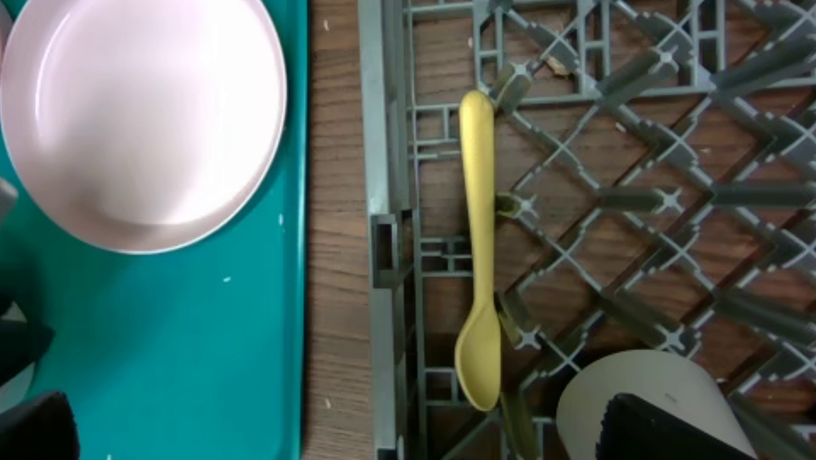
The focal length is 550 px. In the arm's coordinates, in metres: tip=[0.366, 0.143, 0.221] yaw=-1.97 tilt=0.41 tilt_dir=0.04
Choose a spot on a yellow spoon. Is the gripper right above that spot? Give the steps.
Yellow spoon: at (479, 340)
Spot straight below the gripper: (395, 290)
Offset right in the picture ≈ 0.037 m
Offset up in the picture ≈ -0.034 m
Picture right, in the arm's axes = (cos(yaw), sin(yaw)) = (cos(-1.97), sin(-1.97)) = (-0.389, -0.921)
Picture up, in the arm's axes = (-sin(yaw), cos(yaw)) = (0.921, -0.389)
Move = offset right × picture right + offset up × picture up = 0.037 × (-0.389, -0.921) + (-0.034) × (0.921, -0.389) = (-0.046, -0.021) m
Target = tip + move = (0.366, 0.143) + (-0.046, -0.021) = (0.320, 0.122) m
Distance to move = √((-0.046)² + (-0.021)²) = 0.051 m
Lined up (within 0.02 m)? 0.051 ≥ 0.02, so no
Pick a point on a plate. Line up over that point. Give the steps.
Plate: at (143, 94)
Spot straight below the gripper: (395, 290)
Offset right in the picture ≈ -0.165 m
Offset up in the picture ≈ 0.098 m
Picture right, in the arm's axes = (cos(yaw), sin(yaw)) = (cos(-1.97), sin(-1.97)) = (-0.389, -0.921)
Picture up, in the arm's axes = (-sin(yaw), cos(yaw)) = (0.921, -0.389)
Move = offset right × picture right + offset up × picture up = -0.165 × (-0.389, -0.921) + 0.098 × (0.921, -0.389) = (0.154, 0.114) m
Target = tip + move = (0.366, 0.143) + (0.154, 0.114) = (0.520, 0.257) m
Distance to move = √(0.154² + 0.114²) = 0.192 m
Lined up to begin with (within 0.02 m)? 0.192 ≥ 0.02, so no
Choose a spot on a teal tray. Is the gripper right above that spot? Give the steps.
Teal tray: at (173, 360)
Spot straight below the gripper: (395, 290)
Offset right in the picture ≈ -0.147 m
Offset up in the picture ≈ -0.070 m
Picture right, in the arm's axes = (cos(yaw), sin(yaw)) = (cos(-1.97), sin(-1.97)) = (-0.389, -0.921)
Picture up, in the arm's axes = (-sin(yaw), cos(yaw)) = (0.921, -0.389)
Move = offset right × picture right + offset up × picture up = -0.147 × (-0.389, -0.921) + (-0.070) × (0.921, -0.389) = (-0.007, 0.163) m
Target = tip + move = (0.366, 0.143) + (-0.007, 0.163) = (0.359, 0.306) m
Distance to move = √((-0.007)² + 0.163²) = 0.163 m
Lined up (within 0.02 m)? 0.163 ≥ 0.02, so no
